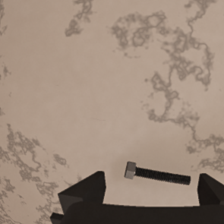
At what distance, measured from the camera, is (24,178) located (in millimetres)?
175

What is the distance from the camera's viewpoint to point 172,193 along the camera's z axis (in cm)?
15.0

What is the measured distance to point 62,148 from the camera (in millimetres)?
154

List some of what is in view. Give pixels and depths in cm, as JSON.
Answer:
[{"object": "bolt", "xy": [155, 175], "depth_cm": 13.6}]

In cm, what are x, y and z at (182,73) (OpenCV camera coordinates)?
(4.6, -2.5, 11.8)

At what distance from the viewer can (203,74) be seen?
116 mm

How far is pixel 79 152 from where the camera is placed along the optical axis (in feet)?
0.497

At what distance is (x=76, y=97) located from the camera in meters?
0.138

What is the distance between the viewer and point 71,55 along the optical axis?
0.129 meters

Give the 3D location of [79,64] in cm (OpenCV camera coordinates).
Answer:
(-2.3, -3.2, 13.0)

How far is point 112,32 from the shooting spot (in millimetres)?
119
